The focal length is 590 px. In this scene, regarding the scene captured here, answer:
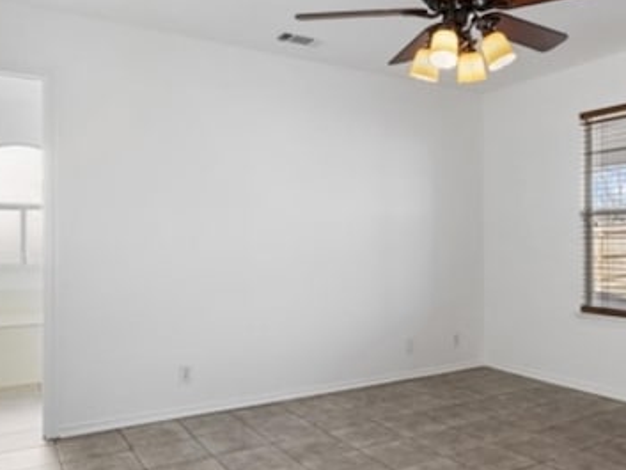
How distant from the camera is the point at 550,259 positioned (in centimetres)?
484

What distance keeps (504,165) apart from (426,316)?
5.08 ft

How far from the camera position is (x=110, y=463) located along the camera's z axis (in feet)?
10.9

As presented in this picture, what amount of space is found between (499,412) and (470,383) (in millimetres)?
792

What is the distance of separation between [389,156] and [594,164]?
5.46ft

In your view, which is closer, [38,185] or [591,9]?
[591,9]

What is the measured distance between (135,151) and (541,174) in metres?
3.23

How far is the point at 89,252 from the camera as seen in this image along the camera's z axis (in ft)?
12.8

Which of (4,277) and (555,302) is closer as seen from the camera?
(555,302)

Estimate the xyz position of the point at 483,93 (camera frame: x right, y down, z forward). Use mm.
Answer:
(1610, -1333, 5484)

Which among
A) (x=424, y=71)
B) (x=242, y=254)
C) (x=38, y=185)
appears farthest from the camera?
(x=38, y=185)

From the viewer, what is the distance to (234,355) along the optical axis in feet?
14.3

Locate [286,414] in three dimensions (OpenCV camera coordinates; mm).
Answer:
(-174, 1249, 4155)

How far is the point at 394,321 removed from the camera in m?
5.03

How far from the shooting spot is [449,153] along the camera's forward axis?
17.6 feet

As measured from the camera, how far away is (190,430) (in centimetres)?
386

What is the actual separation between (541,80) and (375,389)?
2.94 metres

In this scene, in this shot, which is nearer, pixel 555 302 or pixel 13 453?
pixel 13 453

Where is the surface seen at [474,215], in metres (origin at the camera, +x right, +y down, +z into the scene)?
(1.53, -0.18, 5.48)

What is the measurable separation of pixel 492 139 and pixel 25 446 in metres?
4.36

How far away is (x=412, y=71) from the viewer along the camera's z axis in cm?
284

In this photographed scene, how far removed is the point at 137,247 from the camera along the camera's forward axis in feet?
13.3

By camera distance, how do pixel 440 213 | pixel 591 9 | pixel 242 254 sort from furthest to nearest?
pixel 440 213 → pixel 242 254 → pixel 591 9
